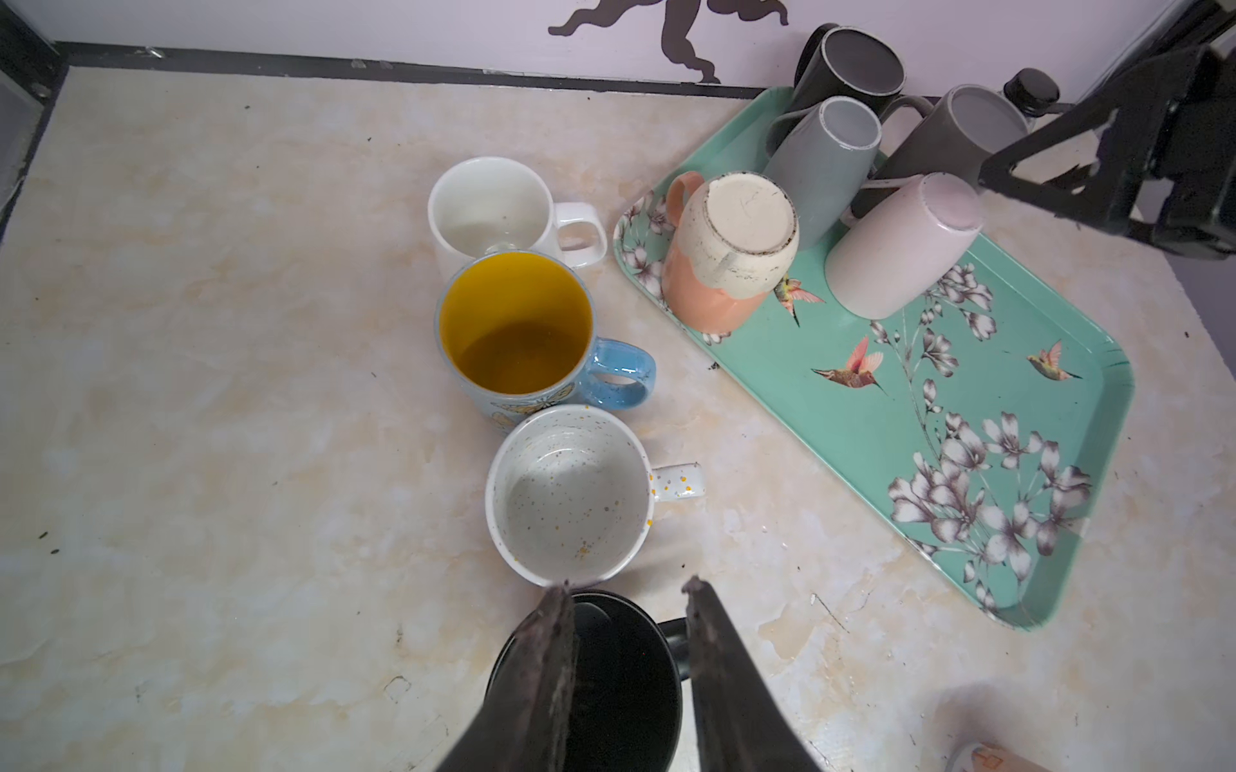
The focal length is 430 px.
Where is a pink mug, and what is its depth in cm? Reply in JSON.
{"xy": [736, 220], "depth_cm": 29.9}
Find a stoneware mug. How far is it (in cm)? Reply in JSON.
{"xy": [573, 486], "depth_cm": 31.3}
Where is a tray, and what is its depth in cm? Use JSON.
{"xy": [976, 438], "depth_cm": 37.8}
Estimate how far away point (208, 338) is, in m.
0.315
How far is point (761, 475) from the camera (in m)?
0.345
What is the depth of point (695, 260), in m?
0.307
